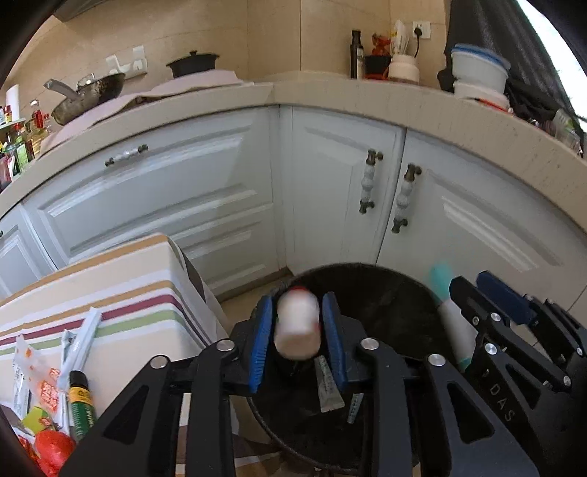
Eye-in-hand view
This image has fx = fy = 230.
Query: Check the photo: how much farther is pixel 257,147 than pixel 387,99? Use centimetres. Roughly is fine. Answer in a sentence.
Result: The depth of pixel 257,147 exceeds that of pixel 387,99 by 34 cm.
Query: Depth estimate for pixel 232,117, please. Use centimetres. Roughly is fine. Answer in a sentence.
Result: The depth at pixel 232,117 is 49 cm.
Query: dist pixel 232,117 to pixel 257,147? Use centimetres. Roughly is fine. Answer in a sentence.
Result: As the crow flies, pixel 232,117 to pixel 257,147 is 12 cm.
